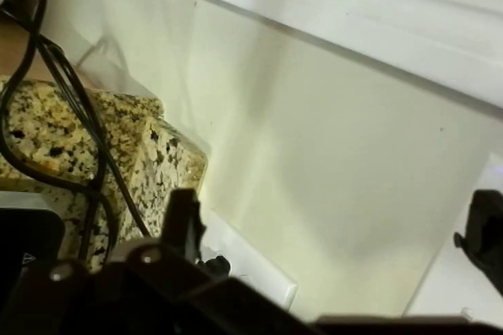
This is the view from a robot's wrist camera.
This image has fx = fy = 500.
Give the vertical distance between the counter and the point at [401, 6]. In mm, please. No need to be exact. 262 mm
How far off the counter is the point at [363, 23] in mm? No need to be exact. 238 mm
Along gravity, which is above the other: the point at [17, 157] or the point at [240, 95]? The point at [240, 95]
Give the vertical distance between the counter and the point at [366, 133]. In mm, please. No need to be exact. 264 mm
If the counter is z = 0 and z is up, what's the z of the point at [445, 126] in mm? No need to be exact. 316 mm
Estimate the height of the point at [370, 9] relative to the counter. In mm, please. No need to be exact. 239 mm
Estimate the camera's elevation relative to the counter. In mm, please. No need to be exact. 471 mm
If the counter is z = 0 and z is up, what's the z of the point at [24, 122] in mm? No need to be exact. 0 mm
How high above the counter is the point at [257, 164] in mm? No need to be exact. 169 mm
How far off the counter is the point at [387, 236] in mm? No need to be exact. 308 mm
